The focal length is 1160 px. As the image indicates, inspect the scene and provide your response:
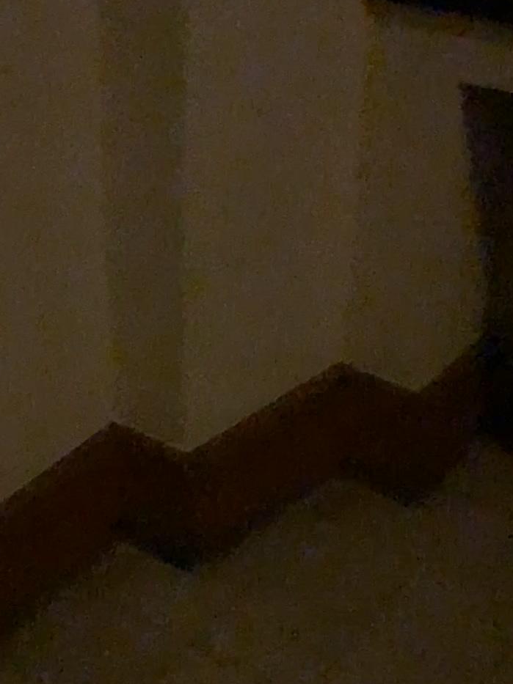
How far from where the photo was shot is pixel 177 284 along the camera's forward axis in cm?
176

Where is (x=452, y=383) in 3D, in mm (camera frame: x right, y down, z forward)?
(354, 75, 2135)

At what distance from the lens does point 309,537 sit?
6.75 feet

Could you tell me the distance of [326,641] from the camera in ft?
6.05

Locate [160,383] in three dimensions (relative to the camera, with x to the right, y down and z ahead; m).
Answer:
(-0.15, 0.07, 1.85)

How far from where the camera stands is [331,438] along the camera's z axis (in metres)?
2.18

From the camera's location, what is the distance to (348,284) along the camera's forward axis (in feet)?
6.75

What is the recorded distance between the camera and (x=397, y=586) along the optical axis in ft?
6.42

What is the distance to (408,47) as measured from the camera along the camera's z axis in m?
1.79

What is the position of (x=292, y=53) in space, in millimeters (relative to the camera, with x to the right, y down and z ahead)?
(52, -421, 1721)

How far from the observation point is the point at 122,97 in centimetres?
166

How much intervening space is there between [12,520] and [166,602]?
0.30 meters

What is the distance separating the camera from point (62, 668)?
1767mm
